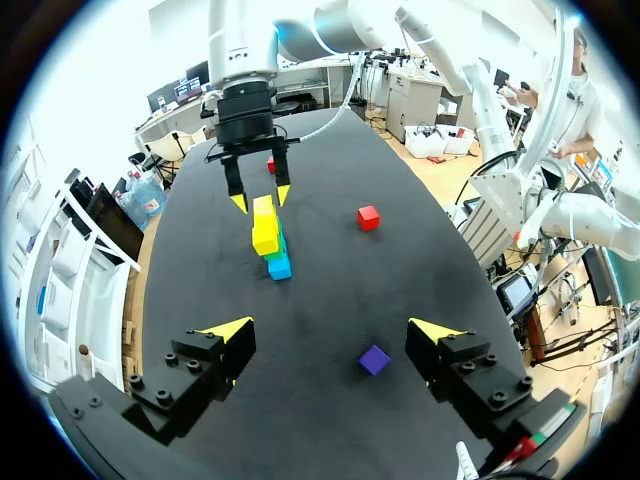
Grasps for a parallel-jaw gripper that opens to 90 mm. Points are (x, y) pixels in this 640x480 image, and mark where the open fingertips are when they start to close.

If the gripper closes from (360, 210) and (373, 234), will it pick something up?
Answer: Yes

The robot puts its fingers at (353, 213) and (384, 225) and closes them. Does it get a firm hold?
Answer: Yes

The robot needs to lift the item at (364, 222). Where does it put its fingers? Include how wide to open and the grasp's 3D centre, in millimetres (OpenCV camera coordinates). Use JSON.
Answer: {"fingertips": [[351, 226], [381, 215]], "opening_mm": 63, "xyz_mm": [70, -44, 388]}

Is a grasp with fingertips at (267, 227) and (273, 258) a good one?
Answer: No

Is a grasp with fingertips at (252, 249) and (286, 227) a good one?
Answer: Yes

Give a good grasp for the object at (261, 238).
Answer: [[250, 233], [290, 228]]

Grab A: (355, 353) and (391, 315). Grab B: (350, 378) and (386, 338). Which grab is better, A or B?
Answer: B

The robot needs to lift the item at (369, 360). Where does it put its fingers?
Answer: [[357, 374], [385, 347]]

